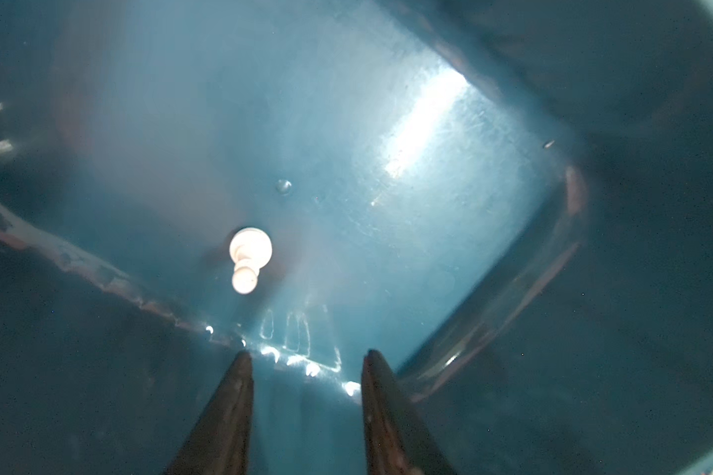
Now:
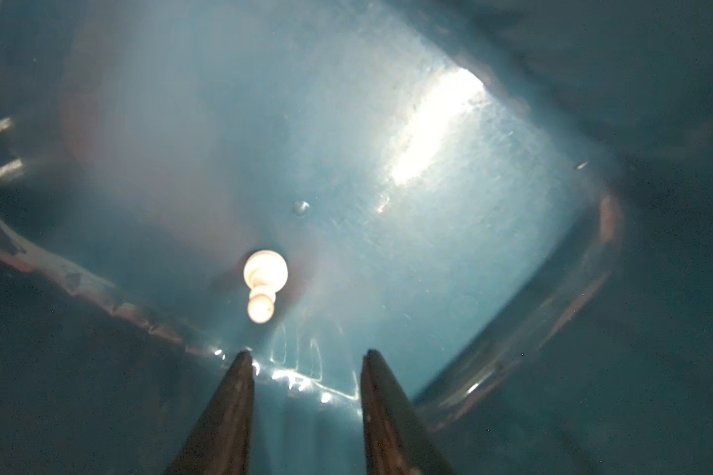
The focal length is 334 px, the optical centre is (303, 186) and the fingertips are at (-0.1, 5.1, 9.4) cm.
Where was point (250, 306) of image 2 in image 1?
[234, 278]
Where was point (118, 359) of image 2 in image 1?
[110, 334]
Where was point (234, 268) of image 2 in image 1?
[221, 245]
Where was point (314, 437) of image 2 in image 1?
[300, 408]
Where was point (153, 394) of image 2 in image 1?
[143, 367]
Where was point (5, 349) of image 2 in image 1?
[0, 320]
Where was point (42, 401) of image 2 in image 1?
[36, 368]
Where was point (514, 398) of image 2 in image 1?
[487, 368]
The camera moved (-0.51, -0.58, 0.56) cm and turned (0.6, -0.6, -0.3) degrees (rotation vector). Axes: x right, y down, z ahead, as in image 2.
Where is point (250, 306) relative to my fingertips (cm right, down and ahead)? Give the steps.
Same point in image 1: (234, 278)
Lens distortion: small
With the camera's turn undone = (234, 278) rotated by (-0.6, 0.6, 0.3) degrees = (237, 281)
Disparity in y = 281 - 306 = -25 px
Pixels from centre = 281 - 186 = 95 px
Depth = (focal length * move down - pixels from centre * move ahead) / disparity = (334 * (-0.58) - 95 * 0.56) / (-25) = (-193.72 - 53.2) / (-25) = -246.92 / (-25) = 9.9 cm
Right of the camera ~ -1.6 cm
Down from the camera ~ 3.3 cm
From the fingertips = (right, down, depth) - fingertips = (-1.6, 3.3, 9.9) - (-0.1, 5.1, 9.4) = (-1.5, -1.8, 0.5) cm
Between the fingers? maybe
